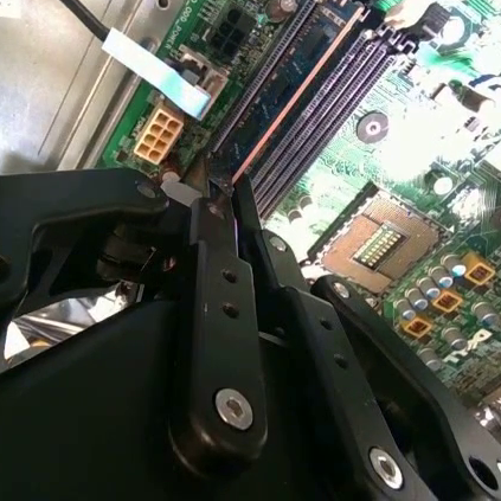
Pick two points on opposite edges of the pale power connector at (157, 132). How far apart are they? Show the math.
True size ≈ 1.2 cm
Edge pixels: (144, 124), (175, 143)
Size in the image = sqrt((175 - 144)^2 + (143 - 124)^2) = 36 px
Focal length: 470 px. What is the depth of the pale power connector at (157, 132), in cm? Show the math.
Distance = focal length * true size / size in the image = 470 * 1.2 / 36 = 15.7 cm
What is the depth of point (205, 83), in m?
0.154
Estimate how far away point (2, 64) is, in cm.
17.3
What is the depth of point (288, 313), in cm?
9.7
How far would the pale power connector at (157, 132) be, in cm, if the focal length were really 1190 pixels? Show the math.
Distance = focal length * true size / size in the image = 1190 * 1.2 / 36 = 39.7 cm
